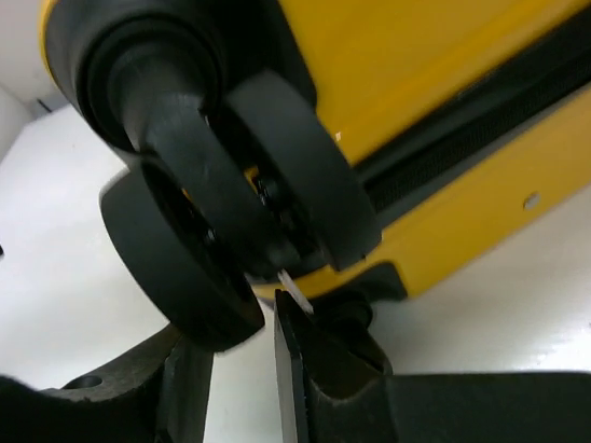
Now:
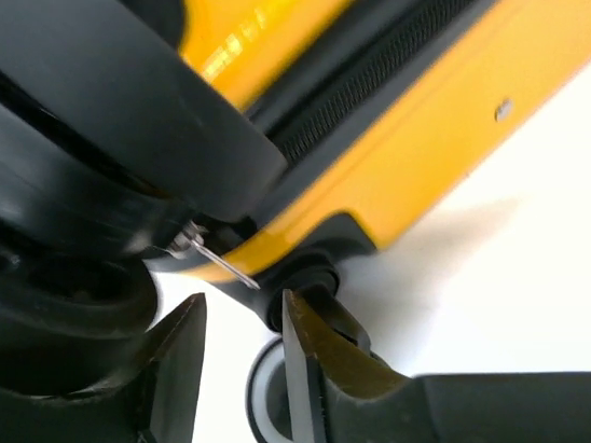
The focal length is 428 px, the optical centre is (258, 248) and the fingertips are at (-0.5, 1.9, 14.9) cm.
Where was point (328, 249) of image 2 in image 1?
[367, 289]
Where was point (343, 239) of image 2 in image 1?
[381, 284]
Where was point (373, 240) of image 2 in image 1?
[406, 289]
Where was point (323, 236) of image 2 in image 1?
[367, 278]
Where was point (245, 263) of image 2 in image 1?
[303, 287]
